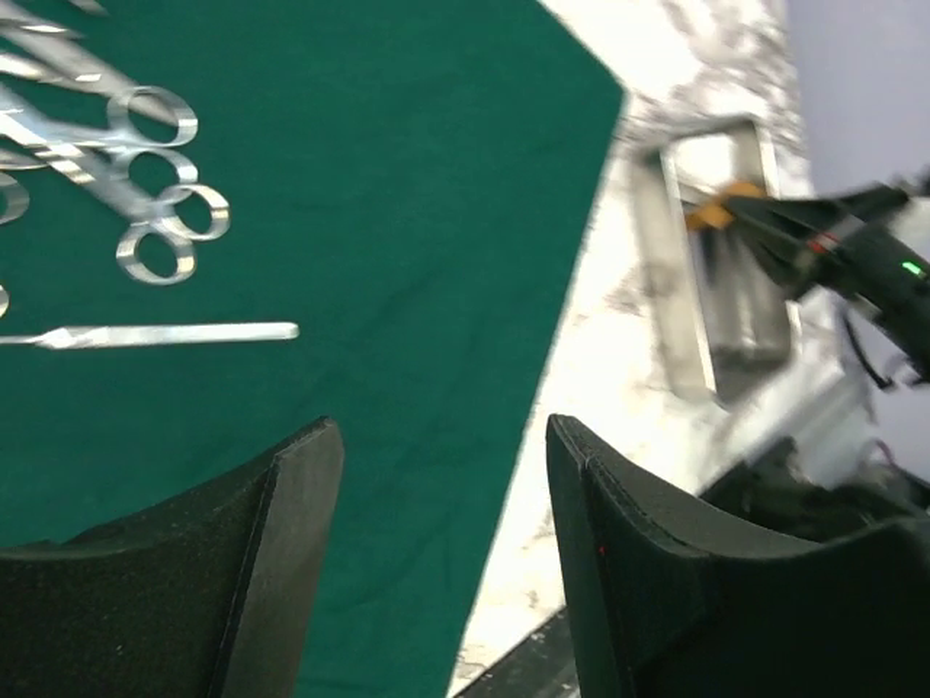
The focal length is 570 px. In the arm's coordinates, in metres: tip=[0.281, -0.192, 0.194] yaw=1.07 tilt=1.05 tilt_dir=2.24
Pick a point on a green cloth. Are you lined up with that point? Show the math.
Green cloth: pixel (404, 151)
Spot straight below the gripper: (258, 407)
Error right in the image ≈ 0.082 m
Error up in the image ≈ 0.152 m
Image right, in the arm's axes = (cos(yaw), sin(yaw)) = (cos(1.07), sin(1.07)) = (0.480, 0.877)
Image up, in the arm's axes = (-sin(yaw), cos(yaw)) = (-0.877, 0.480)
Move = error right · image right + error up · image up = 0.082 · (0.480, 0.877) + 0.152 · (-0.877, 0.480) = (-0.094, 0.145) m
Target = tip + move = (0.281, -0.192) + (-0.094, 0.145) = (0.187, -0.047) m
Length of the move = √((-0.094)² + 0.145²) = 0.173 m
Lined up (within 0.02 m)? 0.173 ≥ 0.02, so no
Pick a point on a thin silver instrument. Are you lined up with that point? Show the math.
Thin silver instrument: pixel (134, 335)
Spot straight below the gripper: (258, 407)
Error right in the image ≈ -0.057 m
Error up in the image ≈ 0.035 m
Image right, in the arm's axes = (cos(yaw), sin(yaw)) = (cos(1.07), sin(1.07)) = (0.480, 0.877)
Image up, in the arm's axes = (-sin(yaw), cos(yaw)) = (-0.877, 0.480)
Move = error right · image right + error up · image up = -0.057 · (0.480, 0.877) + 0.035 · (-0.877, 0.480) = (-0.058, -0.033) m
Target = tip + move = (0.281, -0.192) + (-0.058, -0.033) = (0.223, -0.225) m
Length of the move = √((-0.058)² + (-0.033)²) = 0.067 m
Lined up (within 0.02 m)? 0.067 ≥ 0.02, so no
